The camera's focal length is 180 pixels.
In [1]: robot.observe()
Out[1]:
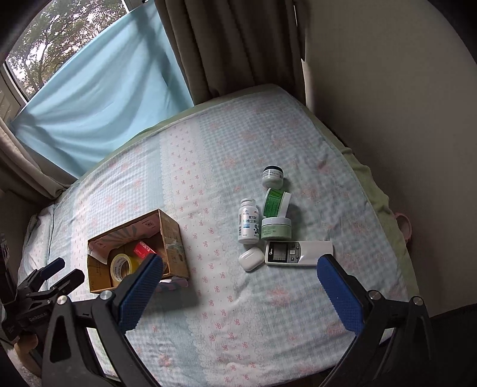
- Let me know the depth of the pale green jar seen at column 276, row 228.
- About 37.9cm
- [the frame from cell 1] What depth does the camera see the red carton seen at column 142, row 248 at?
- About 44.7cm
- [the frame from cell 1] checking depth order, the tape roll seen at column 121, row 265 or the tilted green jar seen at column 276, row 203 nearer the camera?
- The tilted green jar
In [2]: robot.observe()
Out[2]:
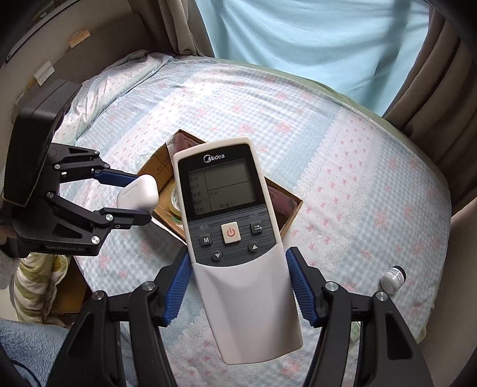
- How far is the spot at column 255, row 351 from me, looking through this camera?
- About 8.7cm
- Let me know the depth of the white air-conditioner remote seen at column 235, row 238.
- About 10.3cm
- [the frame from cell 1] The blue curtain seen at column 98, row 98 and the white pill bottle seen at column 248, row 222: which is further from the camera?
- The blue curtain
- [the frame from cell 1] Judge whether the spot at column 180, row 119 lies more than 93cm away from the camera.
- No
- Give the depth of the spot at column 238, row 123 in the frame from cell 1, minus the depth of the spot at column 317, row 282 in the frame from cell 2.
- 54.8cm
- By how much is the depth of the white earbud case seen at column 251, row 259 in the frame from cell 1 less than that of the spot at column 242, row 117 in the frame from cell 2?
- 10.3cm
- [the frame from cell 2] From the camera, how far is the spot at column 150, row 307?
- About 6.3cm
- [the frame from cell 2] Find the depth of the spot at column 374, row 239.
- About 34.0cm
